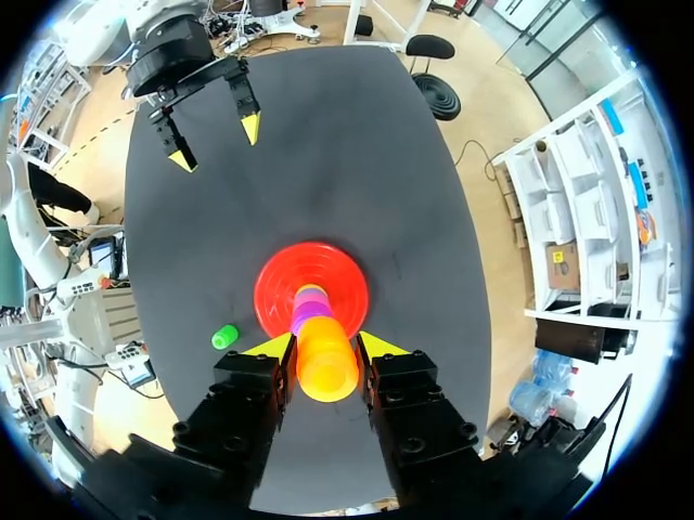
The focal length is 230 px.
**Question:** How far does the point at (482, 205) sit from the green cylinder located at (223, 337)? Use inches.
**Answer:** 56.7 in

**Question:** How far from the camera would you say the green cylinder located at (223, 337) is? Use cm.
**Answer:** 28.0 cm

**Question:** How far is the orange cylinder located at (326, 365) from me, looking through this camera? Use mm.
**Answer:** 106 mm

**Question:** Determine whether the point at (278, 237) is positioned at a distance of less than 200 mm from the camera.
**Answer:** No

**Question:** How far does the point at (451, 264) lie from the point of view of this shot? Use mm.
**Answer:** 366 mm

